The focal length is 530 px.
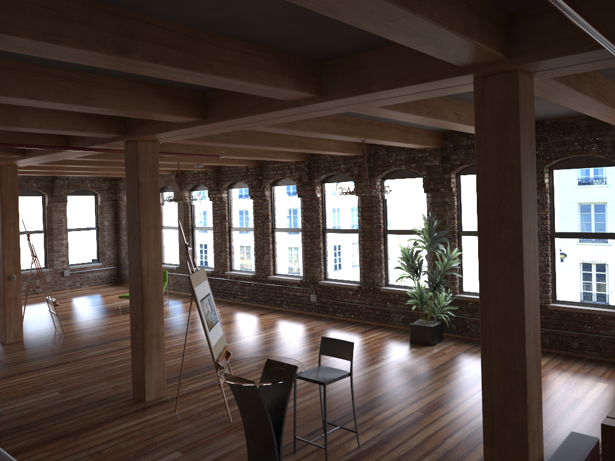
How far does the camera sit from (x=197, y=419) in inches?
225

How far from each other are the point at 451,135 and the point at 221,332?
4941 mm

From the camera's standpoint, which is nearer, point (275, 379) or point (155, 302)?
point (275, 379)

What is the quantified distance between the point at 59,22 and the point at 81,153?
17.5ft

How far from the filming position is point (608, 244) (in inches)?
291

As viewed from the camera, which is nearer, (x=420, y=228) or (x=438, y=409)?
(x=438, y=409)

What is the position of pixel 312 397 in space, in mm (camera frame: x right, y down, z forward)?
(53, 2254, 6251)

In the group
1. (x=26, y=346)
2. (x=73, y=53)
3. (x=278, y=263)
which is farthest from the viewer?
(x=278, y=263)

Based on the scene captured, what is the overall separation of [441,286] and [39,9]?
6862 millimetres

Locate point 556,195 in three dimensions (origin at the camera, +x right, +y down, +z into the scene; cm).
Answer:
(368, -15, 787)

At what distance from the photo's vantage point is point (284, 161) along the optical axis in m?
10.6

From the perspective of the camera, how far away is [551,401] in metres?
5.91

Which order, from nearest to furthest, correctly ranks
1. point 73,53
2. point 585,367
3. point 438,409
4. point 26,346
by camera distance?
1. point 73,53
2. point 438,409
3. point 585,367
4. point 26,346

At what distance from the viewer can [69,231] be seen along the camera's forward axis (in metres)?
15.0

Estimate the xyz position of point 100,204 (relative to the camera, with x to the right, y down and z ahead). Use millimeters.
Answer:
(-6071, -27, 15611)

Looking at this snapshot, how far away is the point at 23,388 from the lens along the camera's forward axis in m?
6.87

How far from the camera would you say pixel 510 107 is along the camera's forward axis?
10.9 feet

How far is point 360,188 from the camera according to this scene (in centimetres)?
695

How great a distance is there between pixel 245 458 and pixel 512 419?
253 cm

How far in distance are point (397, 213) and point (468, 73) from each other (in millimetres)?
6421

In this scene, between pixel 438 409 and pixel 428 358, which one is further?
pixel 428 358

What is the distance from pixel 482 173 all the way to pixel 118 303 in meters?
11.2

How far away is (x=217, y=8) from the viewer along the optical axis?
9.67 ft
